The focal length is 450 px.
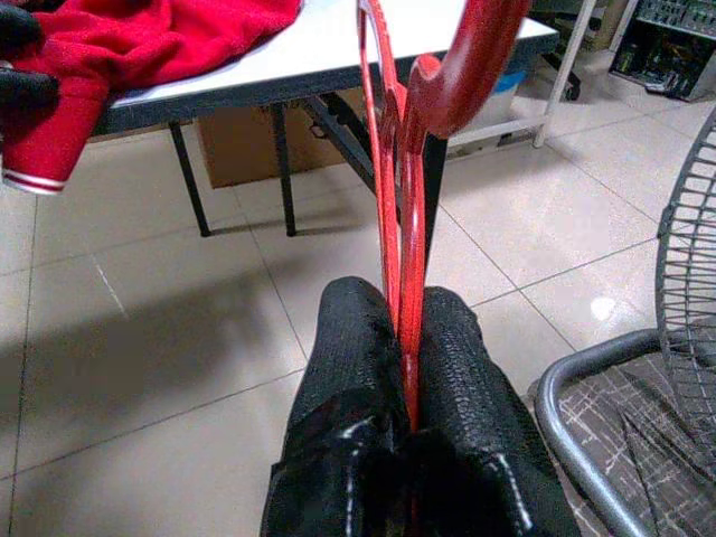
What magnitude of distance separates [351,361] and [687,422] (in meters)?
0.456

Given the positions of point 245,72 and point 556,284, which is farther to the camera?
point 556,284

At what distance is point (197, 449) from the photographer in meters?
0.832

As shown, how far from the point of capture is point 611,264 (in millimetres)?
1162

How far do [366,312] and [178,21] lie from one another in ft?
1.073

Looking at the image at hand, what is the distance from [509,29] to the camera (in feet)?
0.156

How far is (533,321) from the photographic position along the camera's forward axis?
104.0cm

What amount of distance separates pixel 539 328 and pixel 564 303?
10.8 centimetres

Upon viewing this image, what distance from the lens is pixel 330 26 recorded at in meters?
0.361

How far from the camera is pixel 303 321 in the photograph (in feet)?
3.382

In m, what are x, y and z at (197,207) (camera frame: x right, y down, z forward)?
(-0.413, -0.146, 1.206)

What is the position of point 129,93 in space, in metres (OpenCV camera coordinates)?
(-0.138, -0.105, 0.280)

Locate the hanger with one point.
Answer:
(393,168)

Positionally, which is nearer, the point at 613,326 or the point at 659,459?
the point at 659,459

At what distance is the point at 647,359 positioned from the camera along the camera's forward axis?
0.464 metres

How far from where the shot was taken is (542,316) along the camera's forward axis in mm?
1049

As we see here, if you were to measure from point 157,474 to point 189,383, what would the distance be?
0.180 m

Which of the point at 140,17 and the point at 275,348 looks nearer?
the point at 140,17
